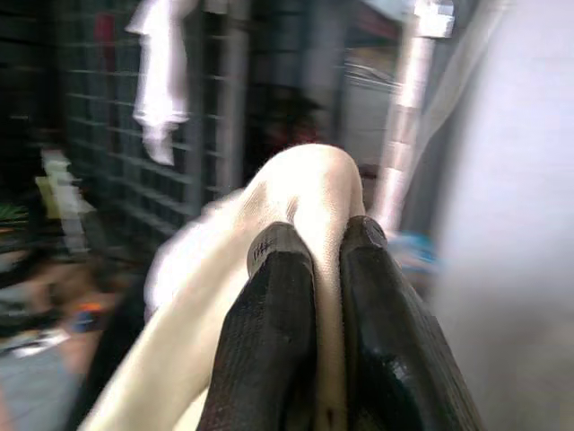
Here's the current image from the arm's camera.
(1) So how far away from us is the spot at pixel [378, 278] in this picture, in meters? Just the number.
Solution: 0.064
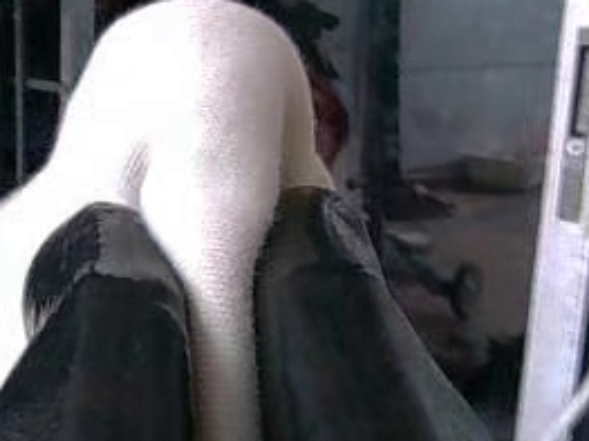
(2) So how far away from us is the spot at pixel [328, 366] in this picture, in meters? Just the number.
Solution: 0.067
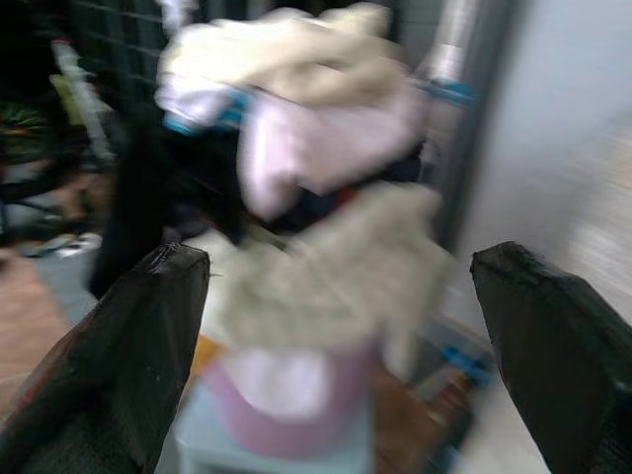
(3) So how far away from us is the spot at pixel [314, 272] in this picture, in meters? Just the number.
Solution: 0.327
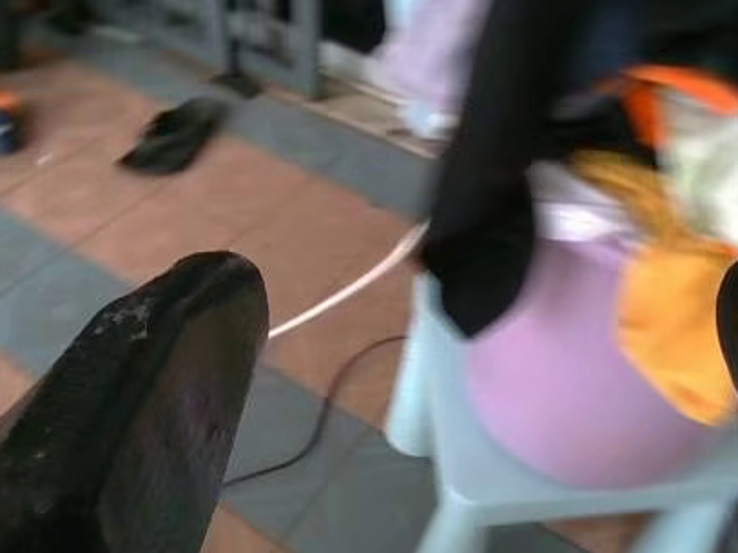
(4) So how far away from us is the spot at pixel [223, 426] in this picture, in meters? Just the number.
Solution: 0.091
